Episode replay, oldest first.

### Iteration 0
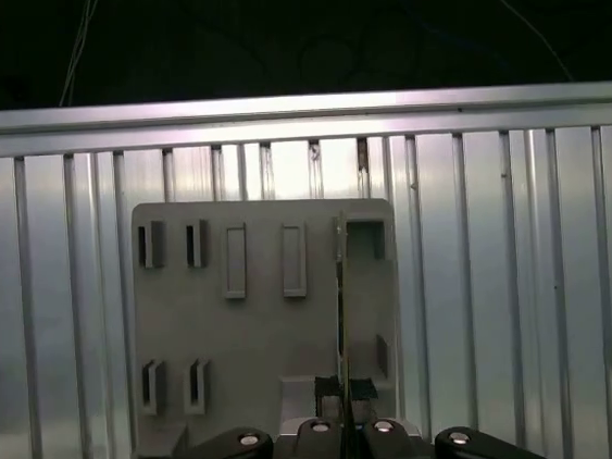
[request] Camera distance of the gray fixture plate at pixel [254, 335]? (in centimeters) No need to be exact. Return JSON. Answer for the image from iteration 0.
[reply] {"answer_cm": 34}

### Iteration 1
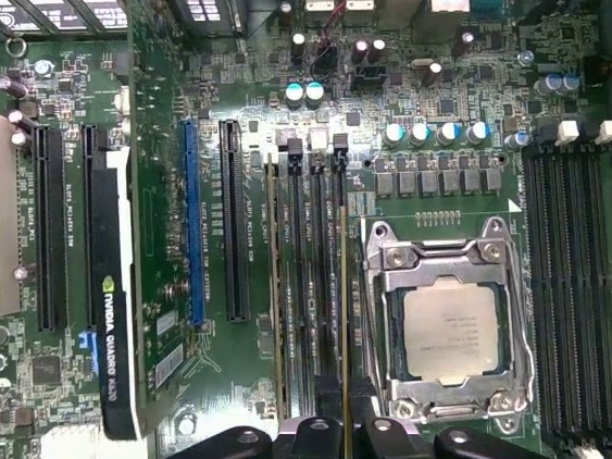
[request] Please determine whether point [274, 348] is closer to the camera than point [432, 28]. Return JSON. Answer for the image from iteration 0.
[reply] {"answer": true}
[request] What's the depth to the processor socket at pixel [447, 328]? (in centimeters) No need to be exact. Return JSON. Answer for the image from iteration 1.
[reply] {"answer_cm": 19}
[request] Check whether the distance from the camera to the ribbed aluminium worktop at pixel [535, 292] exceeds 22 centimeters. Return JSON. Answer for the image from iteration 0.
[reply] {"answer": true}
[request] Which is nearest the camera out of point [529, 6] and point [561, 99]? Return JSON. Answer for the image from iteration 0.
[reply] {"answer": "point [561, 99]"}
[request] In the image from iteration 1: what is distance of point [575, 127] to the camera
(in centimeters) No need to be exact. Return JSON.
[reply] {"answer_cm": 19}
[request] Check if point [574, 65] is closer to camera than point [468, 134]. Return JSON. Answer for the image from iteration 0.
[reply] {"answer": false}
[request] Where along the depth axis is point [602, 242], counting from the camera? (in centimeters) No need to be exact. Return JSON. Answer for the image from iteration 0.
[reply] {"answer_cm": 35}
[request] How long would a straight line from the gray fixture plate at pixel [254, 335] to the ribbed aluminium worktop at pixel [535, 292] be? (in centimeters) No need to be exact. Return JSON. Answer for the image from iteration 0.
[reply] {"answer_cm": 24}
